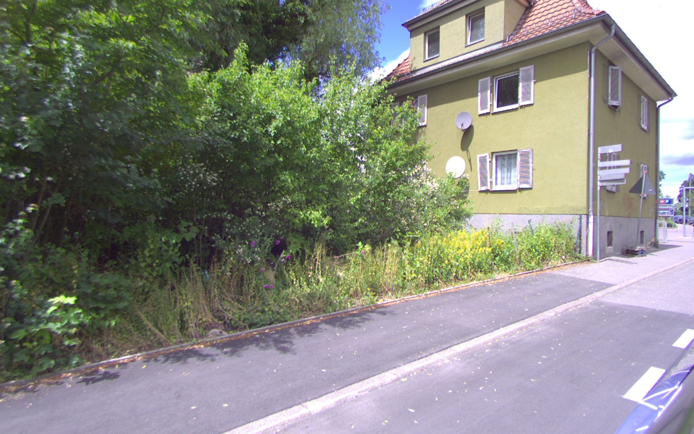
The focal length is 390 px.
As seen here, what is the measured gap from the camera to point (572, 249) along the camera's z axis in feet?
37.7

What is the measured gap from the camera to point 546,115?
1278 centimetres

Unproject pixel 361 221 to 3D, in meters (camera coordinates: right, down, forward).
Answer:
(0.29, 0.10, 8.15)

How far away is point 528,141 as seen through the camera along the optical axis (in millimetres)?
13237

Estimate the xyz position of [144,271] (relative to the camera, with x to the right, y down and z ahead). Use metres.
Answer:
(-2.54, 0.65, 4.83)

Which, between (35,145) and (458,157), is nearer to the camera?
(35,145)

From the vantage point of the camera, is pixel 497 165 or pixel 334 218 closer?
pixel 334 218

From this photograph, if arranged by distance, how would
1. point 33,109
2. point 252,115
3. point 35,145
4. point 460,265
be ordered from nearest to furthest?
point 33,109
point 35,145
point 252,115
point 460,265

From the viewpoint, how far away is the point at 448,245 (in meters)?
8.19

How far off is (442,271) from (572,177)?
7138 mm

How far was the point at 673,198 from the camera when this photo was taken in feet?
148

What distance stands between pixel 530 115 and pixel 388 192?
735 centimetres

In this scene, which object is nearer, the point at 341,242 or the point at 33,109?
the point at 33,109

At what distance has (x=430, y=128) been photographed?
16288 millimetres

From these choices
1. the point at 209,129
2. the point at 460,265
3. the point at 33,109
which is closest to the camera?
the point at 33,109

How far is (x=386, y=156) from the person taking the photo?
8777mm

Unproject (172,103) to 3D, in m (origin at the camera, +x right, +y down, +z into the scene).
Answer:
(-2.35, -1.47, 5.15)

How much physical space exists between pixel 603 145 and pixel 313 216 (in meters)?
10.4

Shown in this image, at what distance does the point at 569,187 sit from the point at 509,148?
2432 mm

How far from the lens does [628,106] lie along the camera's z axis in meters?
14.4

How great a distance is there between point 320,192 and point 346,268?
4.56ft

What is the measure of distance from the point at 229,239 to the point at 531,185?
10.8 m

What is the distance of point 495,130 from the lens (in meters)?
14.2
